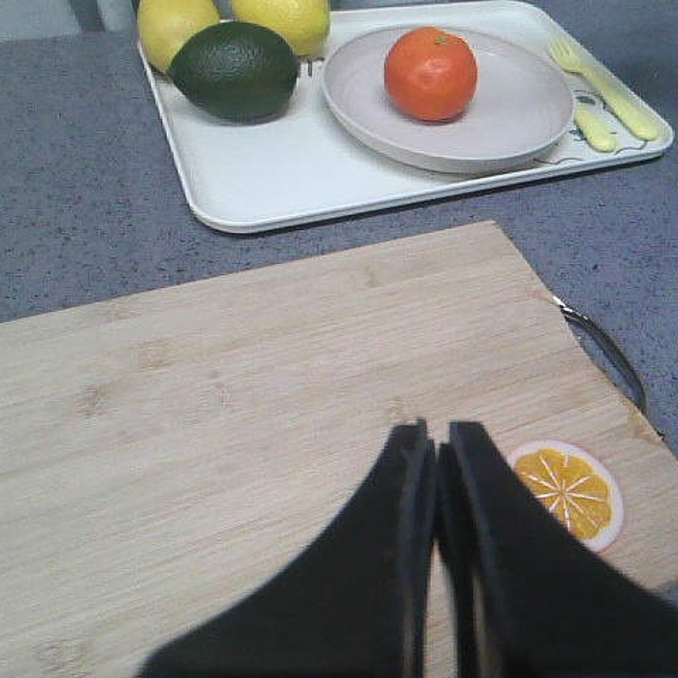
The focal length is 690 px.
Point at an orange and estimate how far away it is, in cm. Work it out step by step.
Pixel: (430, 64)
Endpoints: (384, 74), (476, 74)
Apparent size = 476 − 384 = 92 px
True size ≈ 6.8 cm
Distance = focal length × true size / apparent size = 690 × 6.8 / 92 = 51.0 cm
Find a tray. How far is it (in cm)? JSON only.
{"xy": [291, 170], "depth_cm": 48.1}
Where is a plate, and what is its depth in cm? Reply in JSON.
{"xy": [517, 113], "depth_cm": 57.0}
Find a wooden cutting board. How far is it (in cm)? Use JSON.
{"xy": [178, 434], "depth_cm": 31.8}
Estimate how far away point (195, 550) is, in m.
0.284
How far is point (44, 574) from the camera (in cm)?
27.0
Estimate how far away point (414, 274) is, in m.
0.409
